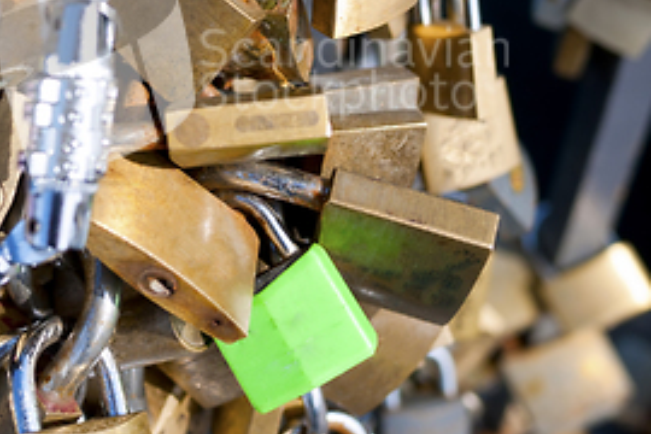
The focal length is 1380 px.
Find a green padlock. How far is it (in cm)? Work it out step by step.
Position in the image: (295, 321)
Edge pixels: (268, 203), (302, 394)
Size in pixels = sqrt((302 - 268)**2 + (394 - 203)**2) = 194 px
Real size ~ 5.3 cm
Distance = focal length * real size / size in pixels = 1380 * 5.3 / 194 = 37.7 cm
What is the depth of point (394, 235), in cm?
38.6
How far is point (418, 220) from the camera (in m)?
0.384
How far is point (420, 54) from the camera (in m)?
0.439
